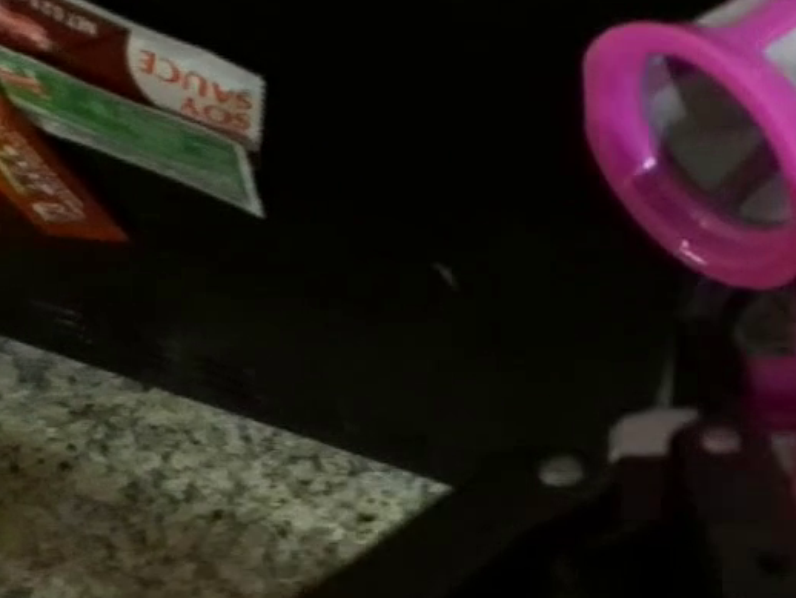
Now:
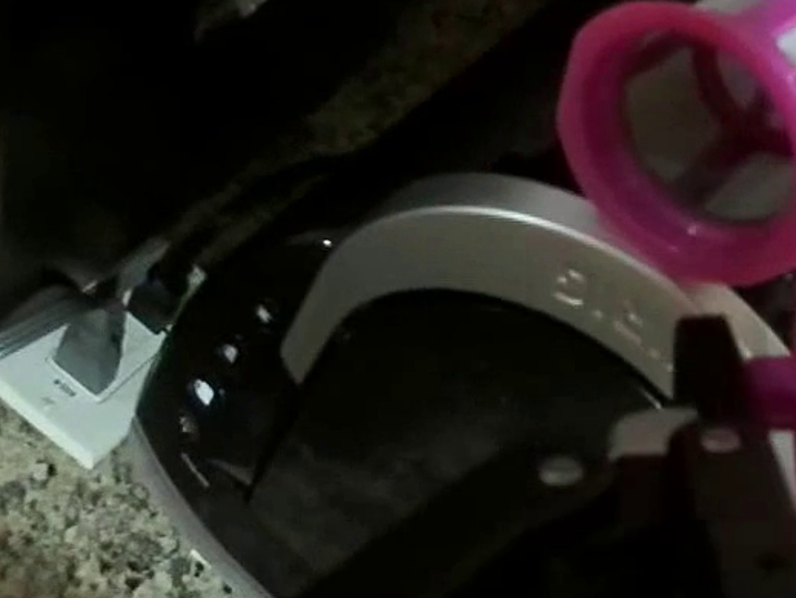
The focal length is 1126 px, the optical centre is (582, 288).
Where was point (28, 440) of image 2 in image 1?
hidden
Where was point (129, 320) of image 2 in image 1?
hidden
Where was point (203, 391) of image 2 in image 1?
out of view
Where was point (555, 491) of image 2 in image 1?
on the gripper
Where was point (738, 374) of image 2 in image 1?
on the gripper
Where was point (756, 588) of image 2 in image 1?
on the gripper
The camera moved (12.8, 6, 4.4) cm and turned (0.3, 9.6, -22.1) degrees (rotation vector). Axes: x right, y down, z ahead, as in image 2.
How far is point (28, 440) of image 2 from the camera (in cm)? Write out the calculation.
Match in image 1: hidden, so can't triangulate
Estimated depth ≈ 51.6 cm
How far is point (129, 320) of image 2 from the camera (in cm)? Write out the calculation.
Match in image 1: hidden, so can't triangulate
Estimated depth ≈ 48.6 cm
